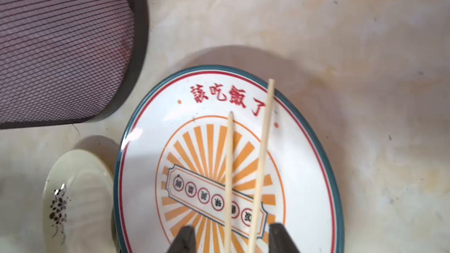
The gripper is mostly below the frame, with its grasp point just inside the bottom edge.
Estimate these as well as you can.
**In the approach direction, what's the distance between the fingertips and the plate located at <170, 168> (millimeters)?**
About 113 mm, forward only.

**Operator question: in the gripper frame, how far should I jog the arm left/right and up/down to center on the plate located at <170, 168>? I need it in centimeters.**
Go 5.5 cm to the left and 5.7 cm down.

